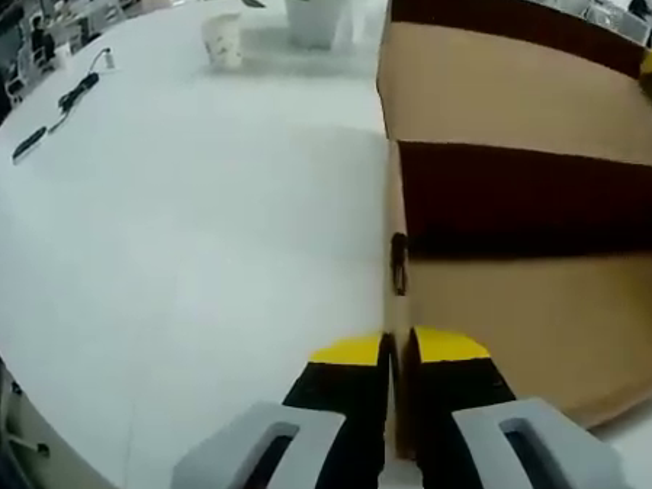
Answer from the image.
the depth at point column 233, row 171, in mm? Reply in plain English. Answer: In camera coordinates, point column 233, row 171 has a depth of 283 mm.
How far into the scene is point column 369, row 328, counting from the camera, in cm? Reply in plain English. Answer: In camera coordinates, point column 369, row 328 has a depth of 19.3 cm.
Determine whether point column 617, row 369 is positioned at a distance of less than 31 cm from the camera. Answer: yes
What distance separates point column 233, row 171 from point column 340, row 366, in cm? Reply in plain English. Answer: Measured point to point, point column 233, row 171 and point column 340, row 366 are 24.0 cm apart.
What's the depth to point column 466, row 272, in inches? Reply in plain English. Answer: Point column 466, row 272 lies at roughly 8.0 in from the camera.
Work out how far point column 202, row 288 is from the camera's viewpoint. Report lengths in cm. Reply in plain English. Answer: The range from the camera to point column 202, row 288 is 21.7 cm.
